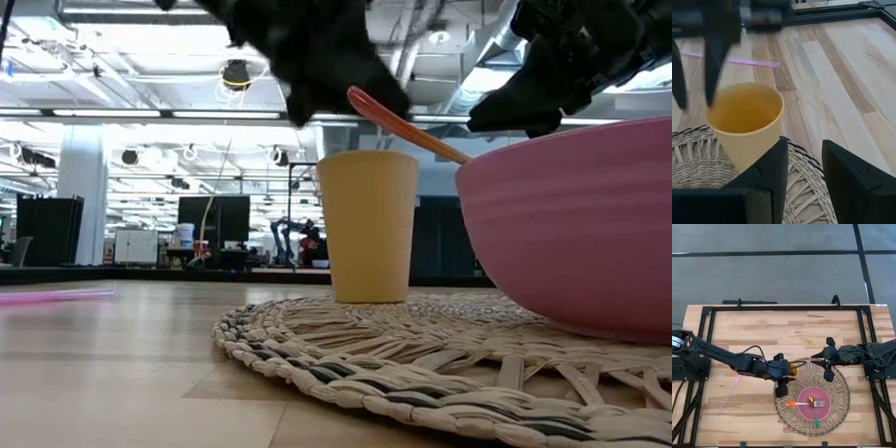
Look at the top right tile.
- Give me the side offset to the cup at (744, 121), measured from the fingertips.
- About 6.3 centimeters to the left, I think.
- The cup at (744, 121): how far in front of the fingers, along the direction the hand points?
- 13.3 centimeters more.
